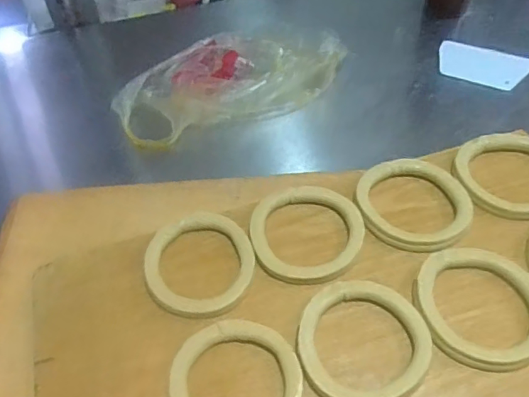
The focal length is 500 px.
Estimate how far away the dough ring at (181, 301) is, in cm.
60.3
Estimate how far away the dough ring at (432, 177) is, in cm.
65.2
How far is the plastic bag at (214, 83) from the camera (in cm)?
83.4
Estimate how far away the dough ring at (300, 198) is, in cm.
63.3
